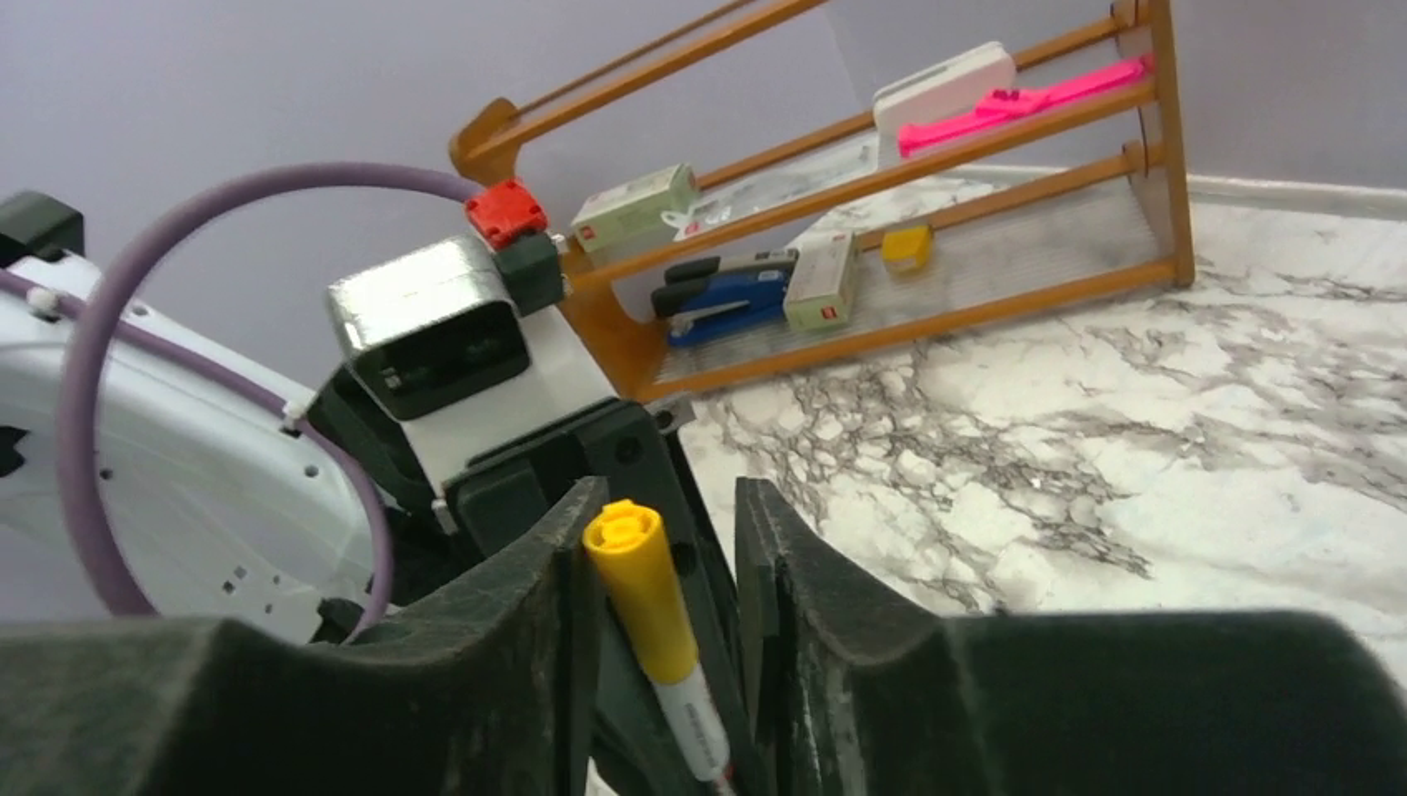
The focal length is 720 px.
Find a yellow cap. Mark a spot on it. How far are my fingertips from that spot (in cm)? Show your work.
Where the fingertips would meet: pixel (675, 491), depth ≈ 14.9 cm
Yellow cap: pixel (628, 543), depth ≈ 11.1 cm
Forward = object depth - fingertip depth = 11.1 - 14.9 = -3.8 cm
Right of the fingertips ≈ -0.6 cm
Down from the fingertips ≈ 0.3 cm
Distance = √(forward² + right² + down²) = √((-3.8)² + (-0.6)² + 0.3²) = 3.9 cm
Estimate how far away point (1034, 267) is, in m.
0.61
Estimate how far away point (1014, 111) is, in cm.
48.8
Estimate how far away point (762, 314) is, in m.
0.73
